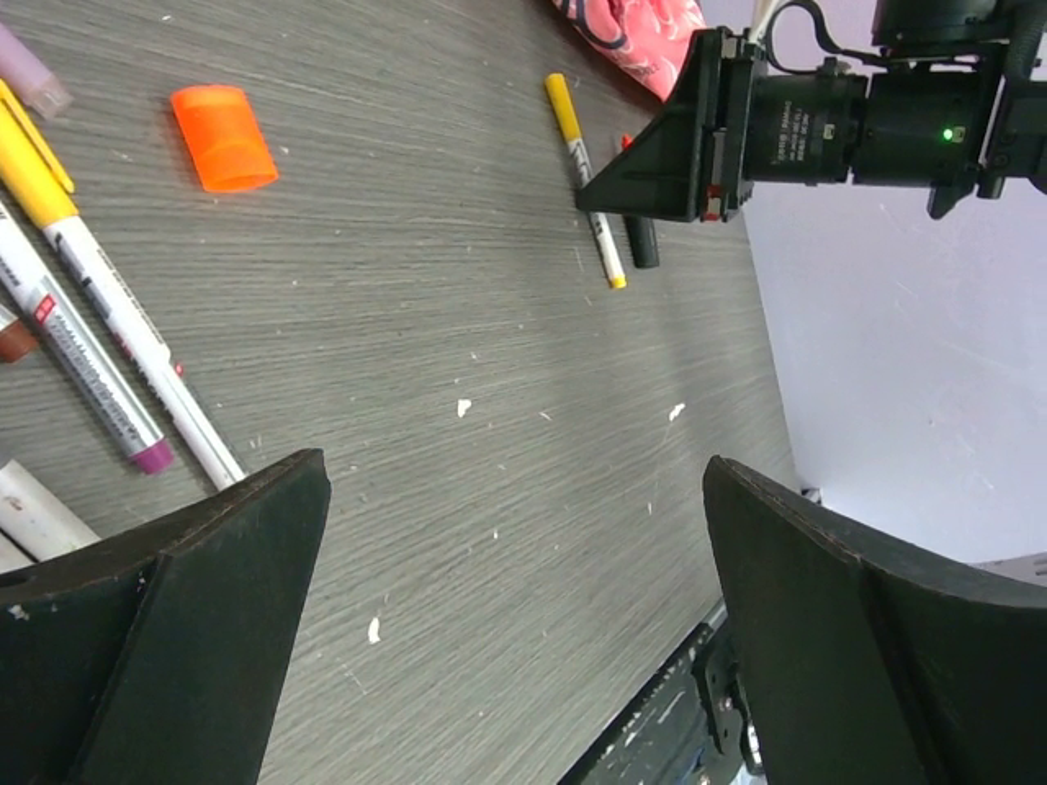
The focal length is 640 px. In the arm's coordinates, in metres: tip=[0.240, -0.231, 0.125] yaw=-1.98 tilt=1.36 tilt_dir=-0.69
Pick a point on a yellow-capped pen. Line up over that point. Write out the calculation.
Yellow-capped pen: pixel (558, 90)
Spot straight below the gripper: (258, 510)
Offset right in the picture ≈ 0.149 m
Offset up in the picture ≈ 0.284 m
Picture right, in the arm's axes = (cos(yaw), sin(yaw)) = (cos(-1.98), sin(-1.98)) = (-0.398, -0.917)
Picture up, in the arm's axes = (-sin(yaw), cos(yaw)) = (0.917, -0.398)
Move = offset right × picture right + offset up × picture up = 0.149 × (-0.398, -0.917) + 0.284 × (0.917, -0.398) = (0.201, -0.250) m
New position = tip + move = (0.240, -0.231) + (0.201, -0.250) = (0.441, -0.481) m
Distance to move = √(0.201² + (-0.250)²) = 0.321 m
Lined up before the move (within 0.02 m)? 0.321 ≥ 0.02, so no
